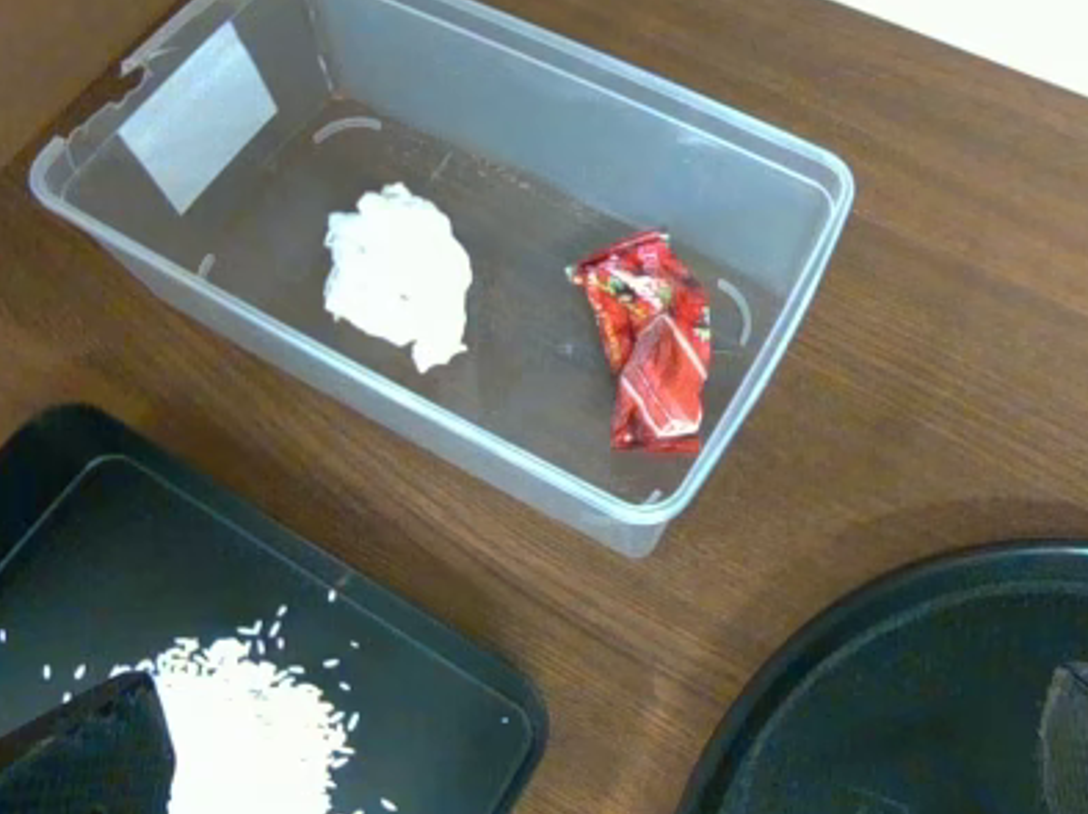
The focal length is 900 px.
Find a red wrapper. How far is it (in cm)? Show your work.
Position in the image: (644, 291)
Endpoints: (606, 358), (707, 331)
Size in pixels = sqrt((707 - 606)^2 + (358 - 331)^2) = 105 px
Real size: about 5.2 cm
Depth = focal length * real size / size in pixels = 900 * 5.2 / 105 = 44.6 cm
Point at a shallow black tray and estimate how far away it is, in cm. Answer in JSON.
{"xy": [92, 550], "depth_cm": 40.2}
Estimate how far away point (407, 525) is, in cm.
41.4
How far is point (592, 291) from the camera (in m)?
0.440
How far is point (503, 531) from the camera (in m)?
0.413
